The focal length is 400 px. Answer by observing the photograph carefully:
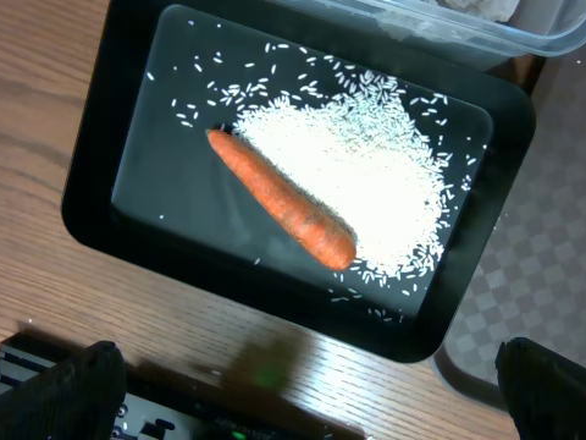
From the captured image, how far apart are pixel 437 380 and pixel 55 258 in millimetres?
315

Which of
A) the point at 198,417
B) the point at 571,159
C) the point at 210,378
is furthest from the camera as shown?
the point at 210,378

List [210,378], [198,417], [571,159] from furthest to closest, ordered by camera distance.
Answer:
[210,378]
[198,417]
[571,159]

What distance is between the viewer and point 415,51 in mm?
244

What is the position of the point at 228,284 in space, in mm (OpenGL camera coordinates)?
(-47, -47, -293)

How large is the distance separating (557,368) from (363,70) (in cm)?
23.6

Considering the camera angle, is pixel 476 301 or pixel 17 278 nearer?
pixel 476 301

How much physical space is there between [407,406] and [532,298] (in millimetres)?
123

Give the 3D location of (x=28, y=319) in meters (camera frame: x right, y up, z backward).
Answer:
(-0.220, -0.083, -0.335)

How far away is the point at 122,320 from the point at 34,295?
78 millimetres

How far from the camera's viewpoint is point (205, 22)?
0.280m

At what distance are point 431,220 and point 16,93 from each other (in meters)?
0.326

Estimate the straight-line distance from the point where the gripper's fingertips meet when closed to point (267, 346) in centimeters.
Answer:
22.5

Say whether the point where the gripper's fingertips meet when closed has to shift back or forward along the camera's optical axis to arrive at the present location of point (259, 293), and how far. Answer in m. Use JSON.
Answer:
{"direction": "forward", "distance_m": 0.196}

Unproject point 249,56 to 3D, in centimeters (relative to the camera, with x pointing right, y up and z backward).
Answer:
(-3.0, 11.4, -27.9)

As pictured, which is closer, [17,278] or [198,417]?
[198,417]

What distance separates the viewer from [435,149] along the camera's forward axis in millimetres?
271

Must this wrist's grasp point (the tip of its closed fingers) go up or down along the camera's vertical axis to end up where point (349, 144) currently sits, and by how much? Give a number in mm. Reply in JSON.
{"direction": "up", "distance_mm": 87}

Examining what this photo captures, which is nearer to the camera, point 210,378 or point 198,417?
point 198,417

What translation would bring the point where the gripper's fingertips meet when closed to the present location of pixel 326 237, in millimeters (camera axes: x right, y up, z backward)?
(20, 22, -171)

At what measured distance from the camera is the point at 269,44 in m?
0.276

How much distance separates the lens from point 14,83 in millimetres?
307

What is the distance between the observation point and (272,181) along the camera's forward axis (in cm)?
27.6

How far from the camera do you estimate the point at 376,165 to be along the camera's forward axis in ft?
0.911

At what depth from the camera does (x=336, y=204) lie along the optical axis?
285 millimetres

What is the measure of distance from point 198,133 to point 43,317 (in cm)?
20.3

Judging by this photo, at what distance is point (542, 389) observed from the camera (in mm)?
75
